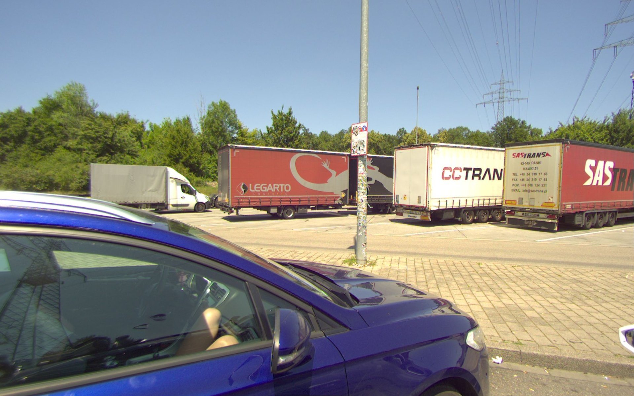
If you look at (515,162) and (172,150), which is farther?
(172,150)

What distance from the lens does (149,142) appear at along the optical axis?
4321 cm

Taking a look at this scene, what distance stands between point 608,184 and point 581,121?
2934cm

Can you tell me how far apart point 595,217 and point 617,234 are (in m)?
3.55

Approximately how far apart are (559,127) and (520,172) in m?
29.9

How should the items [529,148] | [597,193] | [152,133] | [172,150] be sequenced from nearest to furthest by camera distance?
[529,148], [597,193], [172,150], [152,133]

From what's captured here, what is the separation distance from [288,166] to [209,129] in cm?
2670

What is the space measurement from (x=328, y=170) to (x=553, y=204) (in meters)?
11.7

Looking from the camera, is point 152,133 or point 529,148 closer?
point 529,148

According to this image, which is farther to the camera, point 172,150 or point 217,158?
point 172,150

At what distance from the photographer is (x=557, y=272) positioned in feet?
19.4

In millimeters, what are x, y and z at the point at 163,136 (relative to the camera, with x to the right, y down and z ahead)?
(-18030, -7082, 37560)

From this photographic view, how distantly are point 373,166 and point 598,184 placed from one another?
1198 centimetres

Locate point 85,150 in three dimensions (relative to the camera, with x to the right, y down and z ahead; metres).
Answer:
(-26.05, -5.33, 36.24)

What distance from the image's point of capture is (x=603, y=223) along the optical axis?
17.0m

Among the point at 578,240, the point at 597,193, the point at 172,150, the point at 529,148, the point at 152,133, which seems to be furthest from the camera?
the point at 152,133

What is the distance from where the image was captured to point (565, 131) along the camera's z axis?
1459 inches

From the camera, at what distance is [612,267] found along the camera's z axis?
247 inches

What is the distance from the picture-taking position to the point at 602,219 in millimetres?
16994

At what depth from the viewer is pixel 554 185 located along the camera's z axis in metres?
14.0

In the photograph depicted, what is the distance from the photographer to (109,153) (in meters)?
36.4

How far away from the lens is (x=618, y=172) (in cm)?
1741

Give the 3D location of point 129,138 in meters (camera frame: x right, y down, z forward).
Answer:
(-23.38, -7.38, 39.99)
